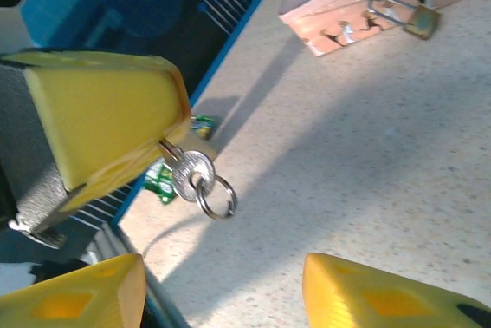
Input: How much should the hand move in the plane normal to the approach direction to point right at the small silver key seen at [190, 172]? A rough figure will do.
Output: left: 1 centimetre / up: 2 centimetres
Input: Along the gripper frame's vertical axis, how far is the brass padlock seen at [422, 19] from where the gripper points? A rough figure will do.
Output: up: 3 centimetres
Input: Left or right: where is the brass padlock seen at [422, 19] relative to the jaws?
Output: right
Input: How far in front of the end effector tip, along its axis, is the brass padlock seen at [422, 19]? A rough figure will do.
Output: 31 centimetres
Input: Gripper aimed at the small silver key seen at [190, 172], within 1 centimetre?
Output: no
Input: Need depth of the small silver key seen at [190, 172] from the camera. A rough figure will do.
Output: 10 centimetres
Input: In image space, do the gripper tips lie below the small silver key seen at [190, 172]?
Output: yes
